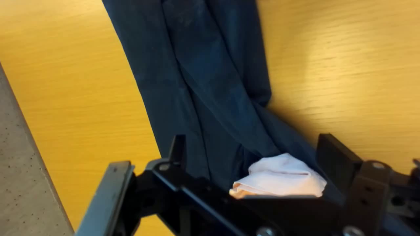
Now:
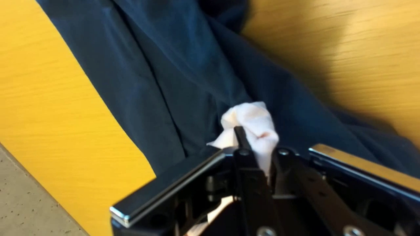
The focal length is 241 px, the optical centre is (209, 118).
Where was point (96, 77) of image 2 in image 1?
[159, 129]
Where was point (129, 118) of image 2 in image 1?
hidden
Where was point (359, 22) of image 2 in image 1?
[337, 112]
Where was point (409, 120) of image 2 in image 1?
hidden
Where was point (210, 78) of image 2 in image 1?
[244, 137]
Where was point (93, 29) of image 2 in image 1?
[167, 99]
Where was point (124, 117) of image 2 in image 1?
hidden
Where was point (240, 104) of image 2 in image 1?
[263, 156]
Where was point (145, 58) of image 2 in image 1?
[198, 120]
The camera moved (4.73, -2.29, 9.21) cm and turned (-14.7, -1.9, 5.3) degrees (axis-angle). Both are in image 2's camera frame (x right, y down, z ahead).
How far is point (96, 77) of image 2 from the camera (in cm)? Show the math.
Same point in image 1: (159, 129)
Lens distortion: small
Corrected for the turn = (159, 129) rotated by (14.7, 1.9, -5.3) degrees = (165, 71)
Shift in x = 165 - 96 = 69 px
Pixels from centre = 165 - 209 = -44 px
Depth = (focal length · move right - pixels from centre · move ahead) / shift = (241 · 4.73 - (-44) · 9.21) / 69 = (1139.93 - (-405.24)) / 69 = 1545.17 / 69 = 22.4 cm
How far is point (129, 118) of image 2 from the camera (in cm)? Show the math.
Same point in image 1: hidden, so can't triangulate
Depth by eye ≈ 24.4 cm
